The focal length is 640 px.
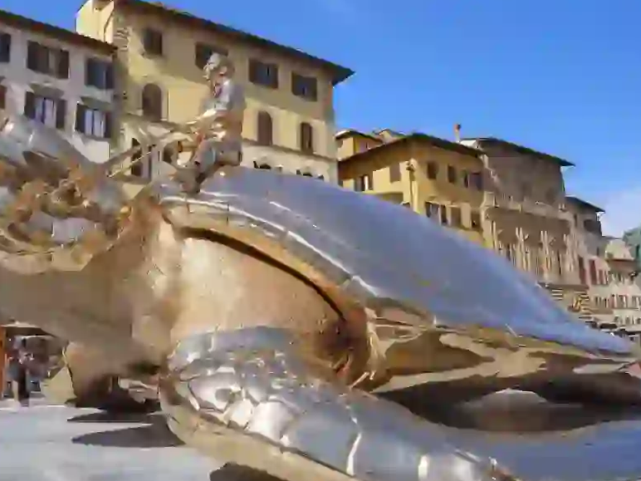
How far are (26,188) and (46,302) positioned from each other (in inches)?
35.7

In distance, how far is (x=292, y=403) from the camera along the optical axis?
298cm

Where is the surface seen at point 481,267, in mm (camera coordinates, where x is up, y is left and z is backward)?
(-191, -1103, -4608)

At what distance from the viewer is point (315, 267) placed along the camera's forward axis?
377 centimetres

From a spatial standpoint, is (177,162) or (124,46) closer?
(177,162)

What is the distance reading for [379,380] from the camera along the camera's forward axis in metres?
3.88

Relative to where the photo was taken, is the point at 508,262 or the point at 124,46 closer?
the point at 508,262

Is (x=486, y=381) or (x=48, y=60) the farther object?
(x=48, y=60)

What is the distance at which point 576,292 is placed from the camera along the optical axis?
49.5 metres

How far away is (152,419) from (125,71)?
91.0 ft

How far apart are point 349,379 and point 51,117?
28.5m

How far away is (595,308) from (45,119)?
142 ft

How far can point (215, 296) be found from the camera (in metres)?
4.33

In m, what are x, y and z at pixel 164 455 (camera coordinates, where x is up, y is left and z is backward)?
(-1.47, 1.06, -4.29)

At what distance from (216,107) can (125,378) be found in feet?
9.23

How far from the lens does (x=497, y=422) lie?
14.7 feet

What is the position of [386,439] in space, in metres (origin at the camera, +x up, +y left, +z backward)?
(-0.85, -0.28, -2.80)

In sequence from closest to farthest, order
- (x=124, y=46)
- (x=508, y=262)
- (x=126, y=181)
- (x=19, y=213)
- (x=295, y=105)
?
(x=19, y=213) < (x=508, y=262) < (x=126, y=181) < (x=124, y=46) < (x=295, y=105)

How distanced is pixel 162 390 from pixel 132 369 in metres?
2.19

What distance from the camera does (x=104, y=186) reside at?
5.12 meters

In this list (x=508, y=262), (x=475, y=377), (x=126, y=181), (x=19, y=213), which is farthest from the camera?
(x=126, y=181)

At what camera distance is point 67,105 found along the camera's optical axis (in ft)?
95.5

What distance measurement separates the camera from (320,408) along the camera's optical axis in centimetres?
298
